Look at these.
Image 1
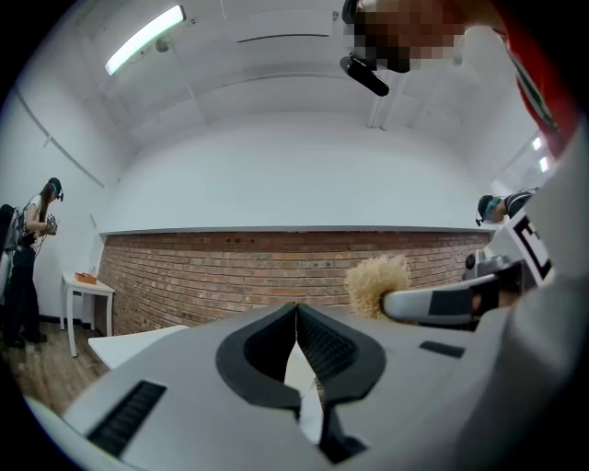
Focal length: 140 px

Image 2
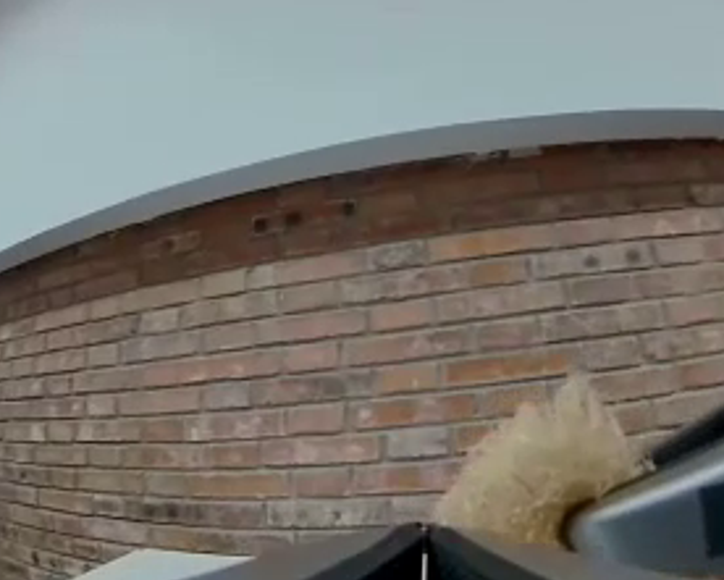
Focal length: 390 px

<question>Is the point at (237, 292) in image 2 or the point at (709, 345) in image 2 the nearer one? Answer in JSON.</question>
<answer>{"estimate": "point at (709, 345) in image 2"}</answer>
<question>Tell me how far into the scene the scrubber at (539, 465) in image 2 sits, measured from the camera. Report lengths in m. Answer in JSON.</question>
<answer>{"estimate_m": 0.101}</answer>
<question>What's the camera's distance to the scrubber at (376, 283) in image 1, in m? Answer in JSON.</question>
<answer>{"estimate_m": 0.107}</answer>
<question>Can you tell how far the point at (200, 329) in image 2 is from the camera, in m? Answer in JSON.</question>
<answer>{"estimate_m": 0.818}</answer>
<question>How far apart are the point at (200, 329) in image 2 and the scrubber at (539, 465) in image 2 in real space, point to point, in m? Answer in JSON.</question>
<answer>{"estimate_m": 0.818}</answer>
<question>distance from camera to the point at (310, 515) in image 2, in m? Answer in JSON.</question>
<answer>{"estimate_m": 0.672}</answer>
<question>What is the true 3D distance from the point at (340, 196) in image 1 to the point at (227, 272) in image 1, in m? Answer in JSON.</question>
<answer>{"estimate_m": 0.963}</answer>
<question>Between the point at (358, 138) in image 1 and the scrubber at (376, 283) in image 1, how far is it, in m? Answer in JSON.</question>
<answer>{"estimate_m": 1.674}</answer>
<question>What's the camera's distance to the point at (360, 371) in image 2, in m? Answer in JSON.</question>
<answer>{"estimate_m": 0.710}</answer>
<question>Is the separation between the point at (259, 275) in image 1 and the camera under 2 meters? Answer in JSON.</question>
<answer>{"estimate": true}</answer>
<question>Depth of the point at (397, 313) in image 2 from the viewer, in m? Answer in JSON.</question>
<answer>{"estimate_m": 0.718}</answer>
